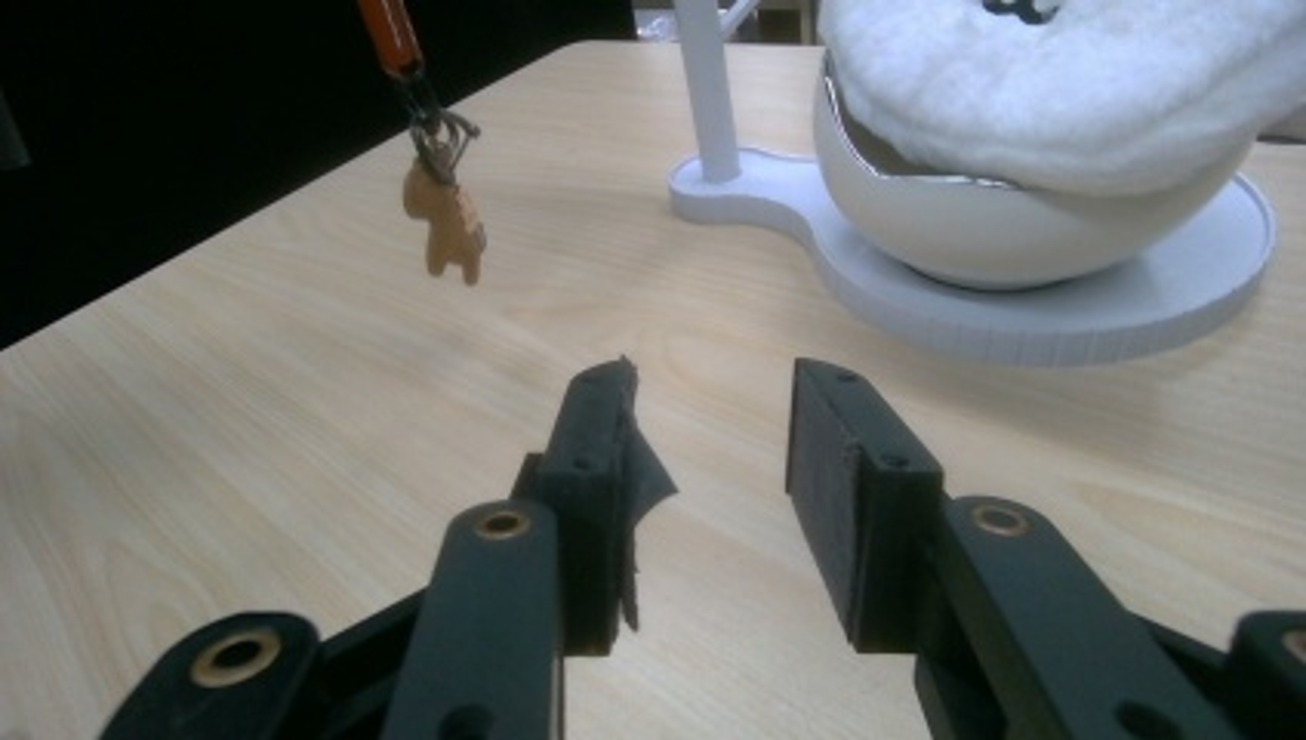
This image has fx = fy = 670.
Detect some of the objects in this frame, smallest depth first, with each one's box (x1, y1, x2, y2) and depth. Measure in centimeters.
- white fluffy cushion: [819, 0, 1306, 194]; 16.3 cm
- white bowl: [813, 59, 1251, 290]; 20.3 cm
- white plastic stand: [668, 0, 1275, 367]; 22.6 cm

